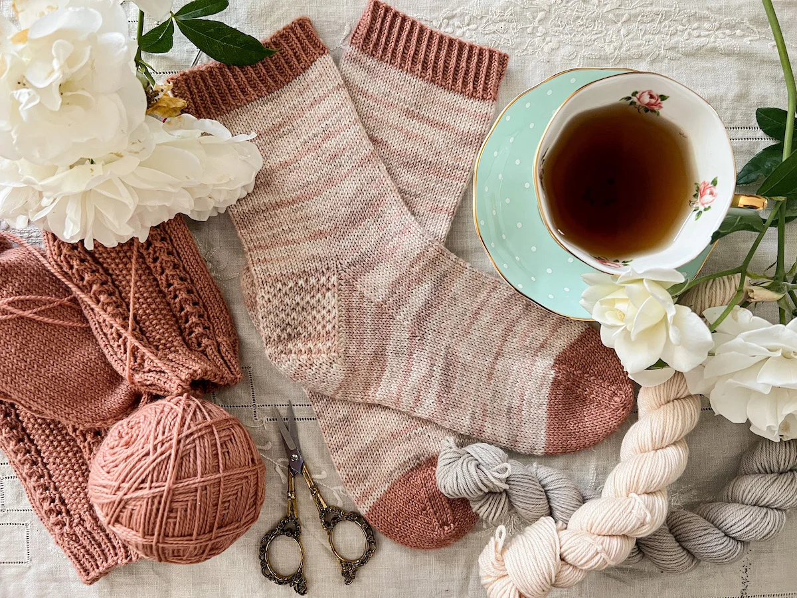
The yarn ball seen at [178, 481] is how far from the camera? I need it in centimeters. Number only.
41.7
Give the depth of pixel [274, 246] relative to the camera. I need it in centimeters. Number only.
47.3
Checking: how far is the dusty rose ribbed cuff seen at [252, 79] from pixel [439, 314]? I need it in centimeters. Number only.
17.2
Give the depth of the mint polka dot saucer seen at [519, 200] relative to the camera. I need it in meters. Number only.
0.458
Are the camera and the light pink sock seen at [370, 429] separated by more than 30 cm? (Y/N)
Y.
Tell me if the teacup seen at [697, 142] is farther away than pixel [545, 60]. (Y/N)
N.
